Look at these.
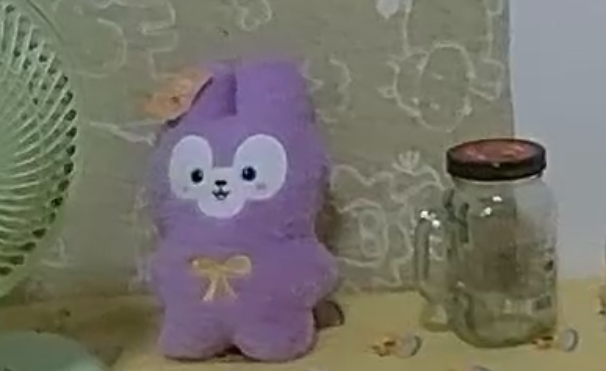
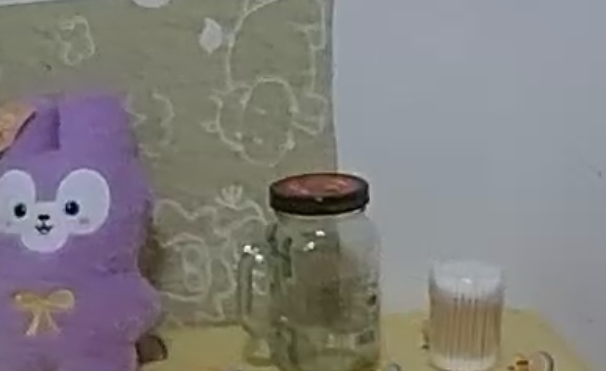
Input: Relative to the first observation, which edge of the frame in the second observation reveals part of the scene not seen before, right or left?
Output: Right
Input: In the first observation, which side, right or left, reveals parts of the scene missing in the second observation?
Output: Left
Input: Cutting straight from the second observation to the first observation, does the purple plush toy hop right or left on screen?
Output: Right
